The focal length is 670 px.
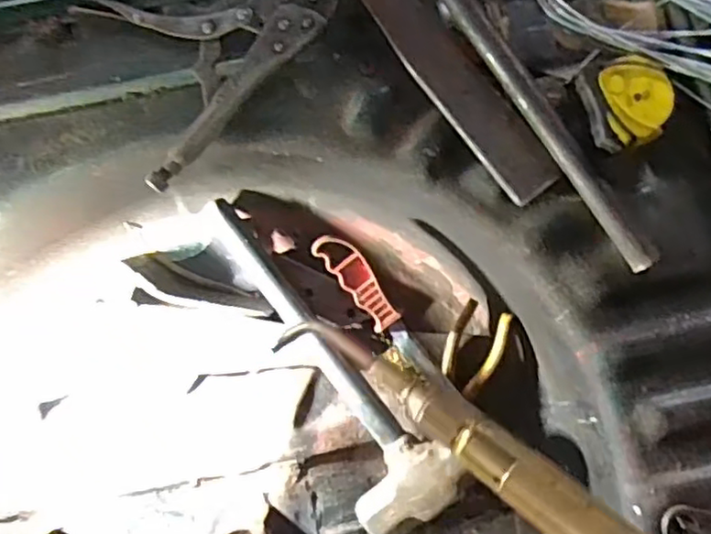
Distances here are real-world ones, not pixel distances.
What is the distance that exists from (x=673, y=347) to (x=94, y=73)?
50.4 centimetres

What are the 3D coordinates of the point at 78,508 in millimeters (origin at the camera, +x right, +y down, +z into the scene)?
(-264, 231, 645)

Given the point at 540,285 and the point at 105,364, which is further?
the point at 105,364

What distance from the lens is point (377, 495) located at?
1.903ft

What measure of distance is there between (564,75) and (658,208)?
12.7 centimetres

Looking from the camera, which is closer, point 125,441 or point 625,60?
point 625,60

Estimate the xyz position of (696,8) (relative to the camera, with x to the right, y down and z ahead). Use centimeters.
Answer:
(24.7, -18.7, 47.9)

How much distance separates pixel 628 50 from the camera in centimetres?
49.2

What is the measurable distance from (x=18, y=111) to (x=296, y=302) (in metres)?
0.274

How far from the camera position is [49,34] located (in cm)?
56.0

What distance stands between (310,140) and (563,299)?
236 millimetres

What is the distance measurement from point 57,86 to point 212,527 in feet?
1.306

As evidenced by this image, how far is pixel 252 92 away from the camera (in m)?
0.525

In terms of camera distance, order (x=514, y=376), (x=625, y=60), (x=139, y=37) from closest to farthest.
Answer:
1. (x=625, y=60)
2. (x=139, y=37)
3. (x=514, y=376)

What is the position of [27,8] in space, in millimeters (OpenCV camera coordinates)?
(-272, -214, 566)

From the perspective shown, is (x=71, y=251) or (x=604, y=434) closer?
(x=604, y=434)

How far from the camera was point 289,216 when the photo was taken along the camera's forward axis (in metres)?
0.656

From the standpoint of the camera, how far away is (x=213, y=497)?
1.997 feet

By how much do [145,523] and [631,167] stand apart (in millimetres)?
527

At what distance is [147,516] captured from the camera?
0.621 metres

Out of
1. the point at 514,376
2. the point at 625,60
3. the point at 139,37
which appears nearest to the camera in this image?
the point at 625,60

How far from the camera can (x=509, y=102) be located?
1.680 ft

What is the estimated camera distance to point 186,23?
1.777 ft
